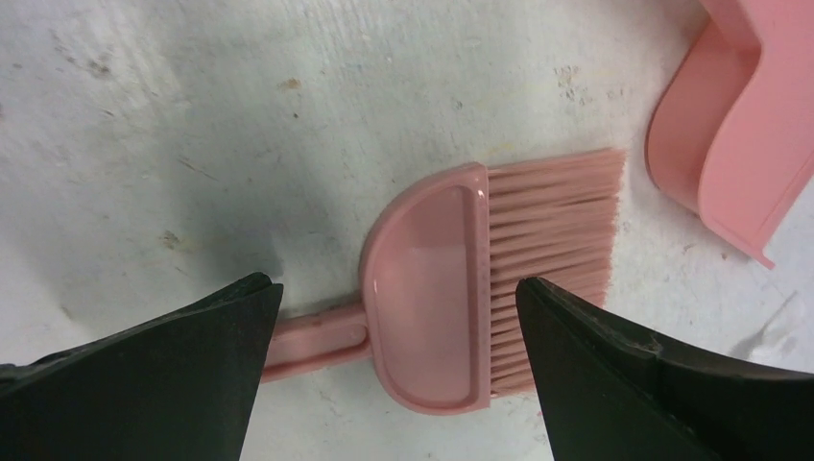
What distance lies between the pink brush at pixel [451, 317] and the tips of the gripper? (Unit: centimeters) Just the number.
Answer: 5
